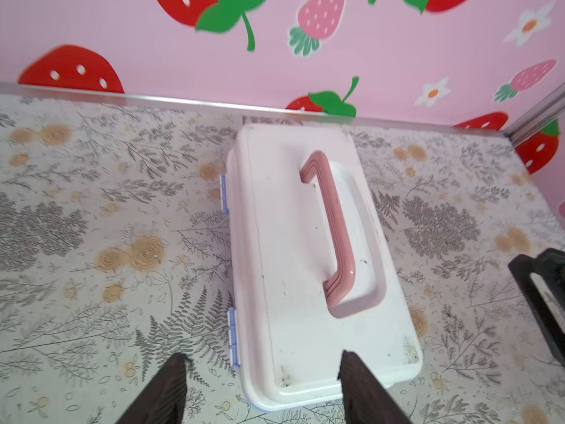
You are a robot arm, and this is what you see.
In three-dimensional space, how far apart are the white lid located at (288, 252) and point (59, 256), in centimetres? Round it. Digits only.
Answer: 28
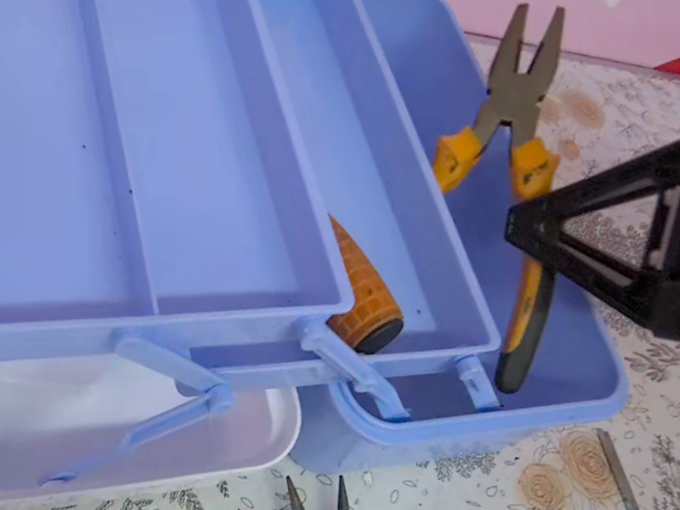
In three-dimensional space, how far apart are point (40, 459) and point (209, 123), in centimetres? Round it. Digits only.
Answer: 15
